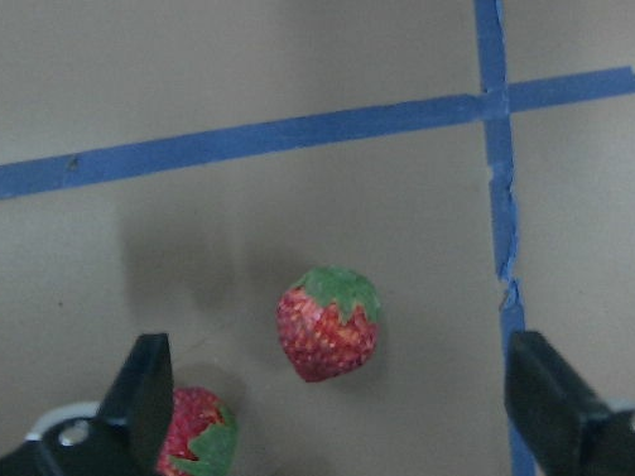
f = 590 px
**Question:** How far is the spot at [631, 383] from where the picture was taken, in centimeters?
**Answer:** 23.7 cm

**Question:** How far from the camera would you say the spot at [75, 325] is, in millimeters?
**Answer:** 181 mm

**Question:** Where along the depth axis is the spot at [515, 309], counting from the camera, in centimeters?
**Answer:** 21.7 cm

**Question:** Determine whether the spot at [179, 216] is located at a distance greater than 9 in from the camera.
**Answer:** No

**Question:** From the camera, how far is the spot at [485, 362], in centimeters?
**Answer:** 21.8 cm

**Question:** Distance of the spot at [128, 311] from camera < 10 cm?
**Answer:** No

